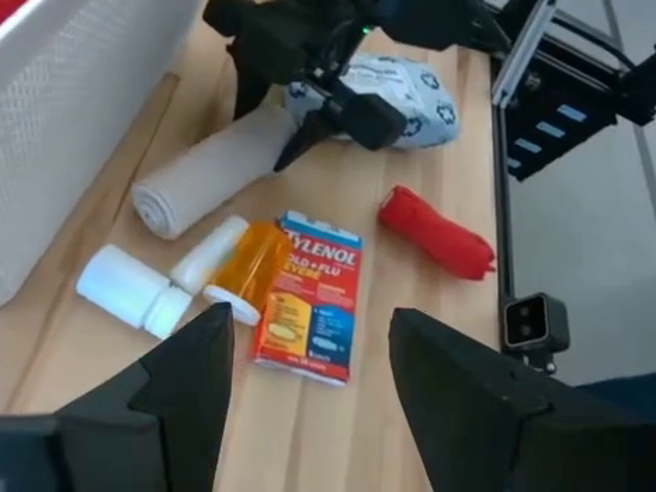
### Please tell me if, in the camera image, the end effector must shift up or down to be aimed at the box at [305, 328].
down

### How far forward must the end effector still travel before its fingertips draw even with the box at [305, 328] (cm)?
roughly 22.3 cm

### What lateral offset do the fingertips have to make up to be aligned with the white cap at [246, 315] (cm)?
left 2.9 cm

